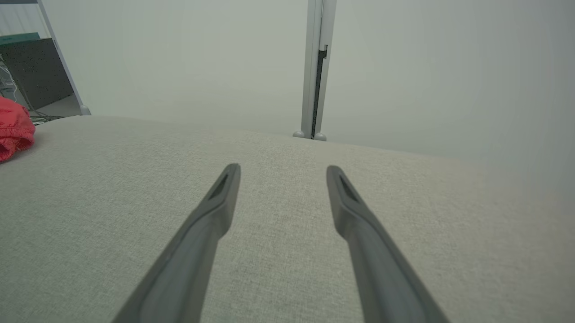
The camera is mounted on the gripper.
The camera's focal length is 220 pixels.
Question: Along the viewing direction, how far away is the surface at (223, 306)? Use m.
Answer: Roughly 0.166 m.

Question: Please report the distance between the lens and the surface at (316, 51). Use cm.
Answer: Close to 60.3 cm.

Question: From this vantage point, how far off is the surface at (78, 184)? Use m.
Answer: Estimated at 0.282 m.

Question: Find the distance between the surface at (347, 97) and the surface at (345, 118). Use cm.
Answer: Somewhere around 6.5 cm.

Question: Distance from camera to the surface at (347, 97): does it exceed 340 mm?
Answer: Yep

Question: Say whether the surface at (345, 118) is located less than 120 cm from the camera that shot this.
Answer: Yep

